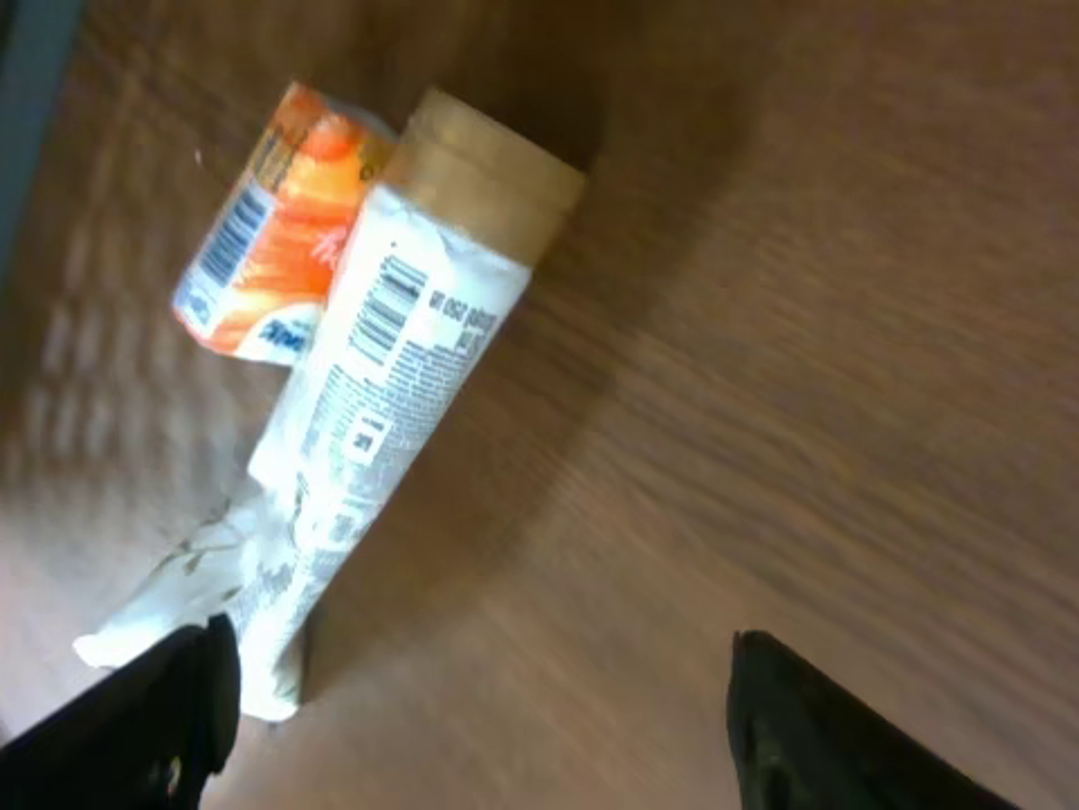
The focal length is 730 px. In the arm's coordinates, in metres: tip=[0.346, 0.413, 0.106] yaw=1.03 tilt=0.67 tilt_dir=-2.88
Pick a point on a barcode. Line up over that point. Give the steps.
Barcode: at (399, 284)
Going straight down, the gripper lands at: (675, 543)
Offset right in the picture ≈ -0.056 m
Offset up in the picture ≈ 0.066 m
Picture right, in the arm's axes = (cos(yaw), sin(yaw)) = (cos(1.03), sin(1.03)) = (0.515, 0.857)
Picture up, in the arm's axes = (-sin(yaw), cos(yaw)) = (-0.857, 0.515)
Move = offset right × picture right + offset up × picture up = -0.056 × (0.515, 0.857) + 0.066 × (-0.857, 0.515) = (-0.085, -0.014) m
Goal = tip + move = (0.346, 0.413) + (-0.085, -0.014) = (0.261, 0.399) m
Length of the move = √((-0.085)² + (-0.014)²) = 0.086 m
Already lined up (within 0.02 m)? 0.086 ≥ 0.02, so no
